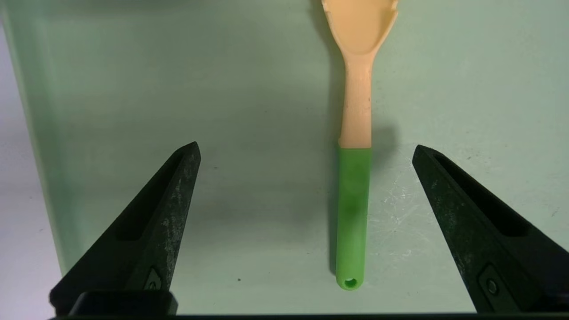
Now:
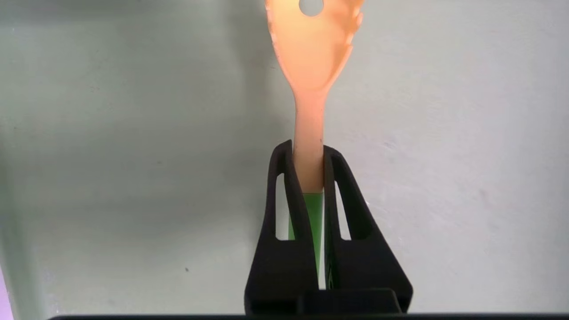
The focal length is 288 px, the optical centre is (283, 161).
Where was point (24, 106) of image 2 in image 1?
[82, 104]
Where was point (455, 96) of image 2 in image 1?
[560, 107]
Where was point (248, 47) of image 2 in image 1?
[320, 45]
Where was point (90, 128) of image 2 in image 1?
[147, 129]
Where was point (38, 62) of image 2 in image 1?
[97, 57]
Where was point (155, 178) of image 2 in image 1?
[212, 184]
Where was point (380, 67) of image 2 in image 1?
[471, 71]
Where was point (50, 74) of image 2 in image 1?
[109, 71]
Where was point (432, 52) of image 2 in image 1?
[537, 54]
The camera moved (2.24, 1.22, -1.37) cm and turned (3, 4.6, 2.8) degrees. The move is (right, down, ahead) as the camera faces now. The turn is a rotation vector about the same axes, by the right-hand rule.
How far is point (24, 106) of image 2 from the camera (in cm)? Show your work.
Match in image 1: (82, 104)
Lens distortion: small
Without the rotation = (82, 104) rotated by (-3, -4.6, -2.8) degrees = (45, 127)
Disparity in x = 45 − 24 = 21 px
Pixels from centre = 45 − 283 = -238 px
Depth = (focal length × move right − pixels from centre × move ahead) ÷ disparity = (288 × 2.24 − (-238) × (-1.37)) ÷ 21 = (645.12 − 326.06) ÷ 21 = 319.06 ÷ 21 = 15.2 cm
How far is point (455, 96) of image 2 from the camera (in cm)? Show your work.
Match in image 1: (560, 107)
Lens distortion: small
Without the rotation = (560, 107) rotated by (-3, -4.6, -2.8) degrees = (514, 114)
Disparity in x = 514 − 455 = 59 px
Pixels from centre = 514 − 283 = 231 px
Depth = (focal length × move right − pixels from centre × move ahead) ÷ disparity = (288 × 2.24 − 231 × (-1.37)) ÷ 59 = (645.12 − (-316.47)) ÷ 59 = 961.59 ÷ 59 = 16.3 cm
